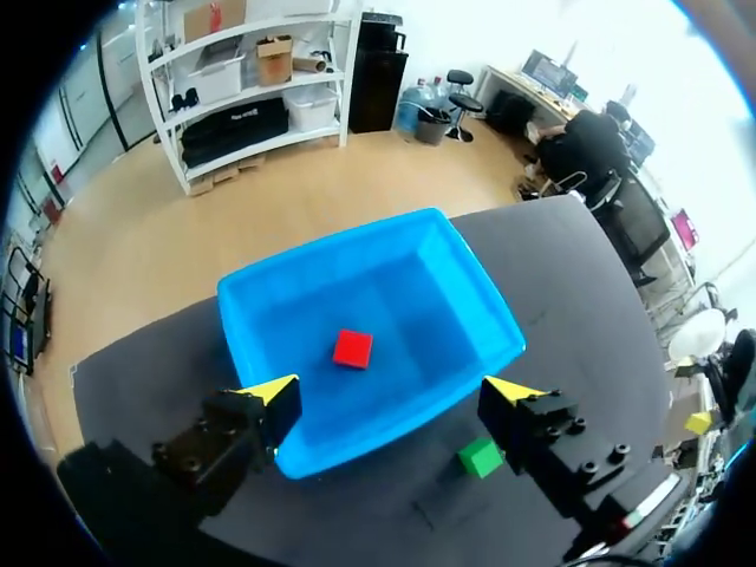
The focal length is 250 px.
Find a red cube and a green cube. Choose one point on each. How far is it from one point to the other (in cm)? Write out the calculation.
Red cube: at (352, 345), depth ≈ 20.9 cm
Green cube: at (481, 457), depth ≈ 18.5 cm
Offset across the image ≈ 16.4 cm
Depth offset = 20.9 − 18.5 = 2.4 cm
Total distance = √(offset across the image² + depth offset²) = √(16.4² + 2.4²) = 16.6 cm
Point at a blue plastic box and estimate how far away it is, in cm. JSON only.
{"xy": [399, 280], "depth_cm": 28.0}
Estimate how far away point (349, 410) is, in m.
0.212
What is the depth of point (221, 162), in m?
1.100
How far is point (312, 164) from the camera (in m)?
1.351
